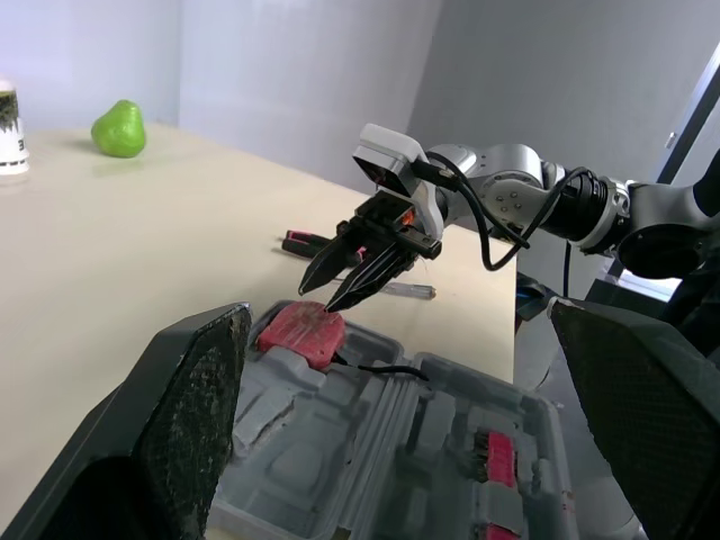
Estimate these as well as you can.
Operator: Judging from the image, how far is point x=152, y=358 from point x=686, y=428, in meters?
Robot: 0.079 m.
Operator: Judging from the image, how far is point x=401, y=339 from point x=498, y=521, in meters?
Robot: 0.190 m.
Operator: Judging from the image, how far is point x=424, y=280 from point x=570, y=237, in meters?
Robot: 0.194 m.
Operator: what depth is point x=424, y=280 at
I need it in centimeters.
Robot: 54.4 cm.
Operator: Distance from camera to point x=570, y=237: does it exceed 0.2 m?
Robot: Yes.
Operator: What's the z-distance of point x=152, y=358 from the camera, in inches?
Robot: 2.7 in.
